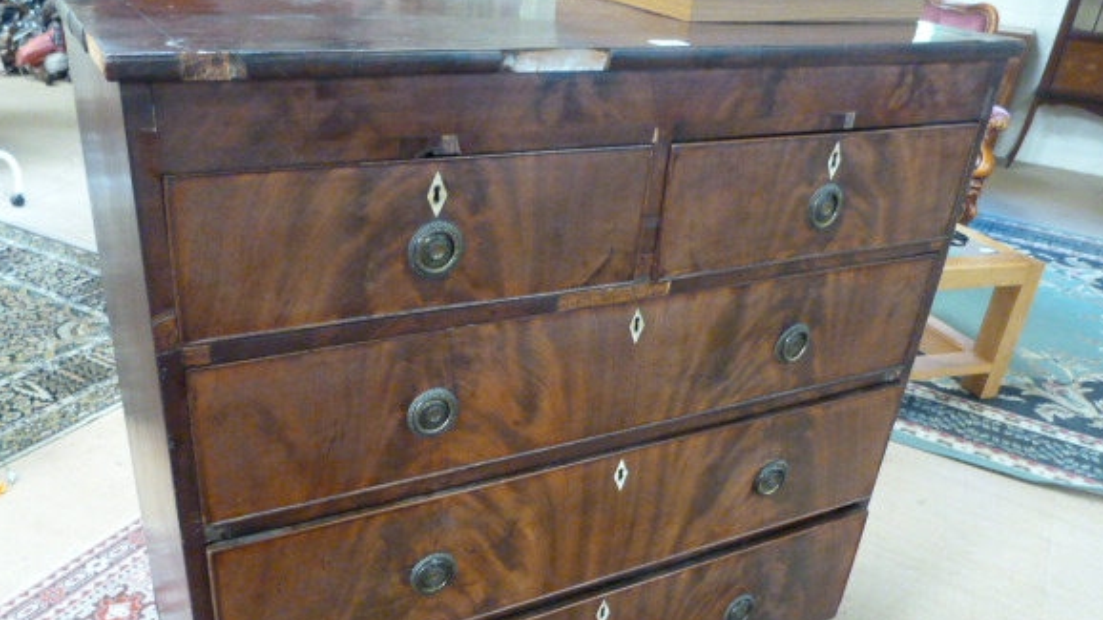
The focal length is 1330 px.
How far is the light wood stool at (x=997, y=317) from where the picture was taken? Somewhere near 320.1 cm.
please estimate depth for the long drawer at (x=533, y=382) Roughly 161.9 cm from the viewpoint.
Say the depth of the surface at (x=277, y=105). It's about 132.4 cm away.
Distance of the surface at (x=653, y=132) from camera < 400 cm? Yep
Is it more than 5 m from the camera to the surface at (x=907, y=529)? Nope
